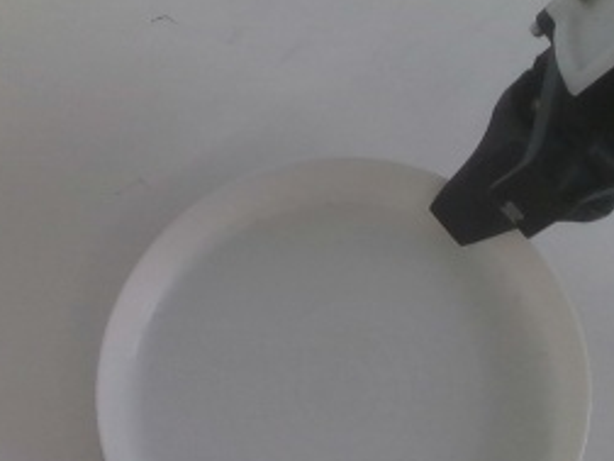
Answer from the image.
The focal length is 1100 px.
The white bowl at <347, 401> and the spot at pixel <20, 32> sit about 28.7 cm from each other.
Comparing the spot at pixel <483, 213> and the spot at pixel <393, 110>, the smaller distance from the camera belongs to the spot at pixel <483, 213>.
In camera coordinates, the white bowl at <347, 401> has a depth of 46.9 cm.
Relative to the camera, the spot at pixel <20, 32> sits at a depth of 60.7 cm.
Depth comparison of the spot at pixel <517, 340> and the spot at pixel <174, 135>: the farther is the spot at pixel <174, 135>.
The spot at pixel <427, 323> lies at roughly 49.5 cm from the camera.
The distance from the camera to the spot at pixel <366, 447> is 45.6 cm.
